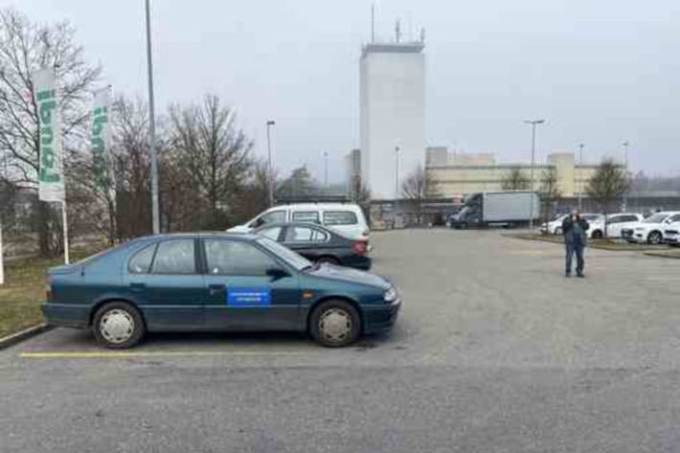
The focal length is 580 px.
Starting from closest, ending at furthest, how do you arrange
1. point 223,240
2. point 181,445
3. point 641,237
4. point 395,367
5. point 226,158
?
point 181,445 → point 395,367 → point 223,240 → point 641,237 → point 226,158

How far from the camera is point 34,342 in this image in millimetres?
7676

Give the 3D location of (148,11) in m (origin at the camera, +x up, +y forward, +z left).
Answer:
(6.21, 16.72, 5.51)

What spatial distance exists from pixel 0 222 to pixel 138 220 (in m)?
4.75

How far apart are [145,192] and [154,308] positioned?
56.3ft

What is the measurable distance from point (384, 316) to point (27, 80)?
73.3 ft

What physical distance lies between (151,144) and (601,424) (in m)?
14.9

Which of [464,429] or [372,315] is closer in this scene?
[464,429]

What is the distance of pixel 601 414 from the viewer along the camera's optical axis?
4805 mm

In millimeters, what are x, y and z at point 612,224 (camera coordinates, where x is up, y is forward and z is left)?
(111, 33719, -15836)

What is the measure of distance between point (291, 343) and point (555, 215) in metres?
62.1

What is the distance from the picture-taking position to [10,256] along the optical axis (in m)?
22.1

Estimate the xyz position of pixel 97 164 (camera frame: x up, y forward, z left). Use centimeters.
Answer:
(224, 2086, 873)

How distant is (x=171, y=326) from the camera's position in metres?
7.23

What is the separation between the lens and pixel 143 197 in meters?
23.2

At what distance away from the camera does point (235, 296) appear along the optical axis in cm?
712

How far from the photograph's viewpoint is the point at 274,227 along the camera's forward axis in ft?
45.9

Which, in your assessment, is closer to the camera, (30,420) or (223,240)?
(30,420)

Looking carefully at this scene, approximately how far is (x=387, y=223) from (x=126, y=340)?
65.3 meters

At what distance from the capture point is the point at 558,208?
255 feet

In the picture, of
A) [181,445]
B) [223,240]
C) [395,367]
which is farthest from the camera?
[223,240]

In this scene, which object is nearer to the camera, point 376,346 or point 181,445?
point 181,445

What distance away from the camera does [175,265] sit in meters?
7.30
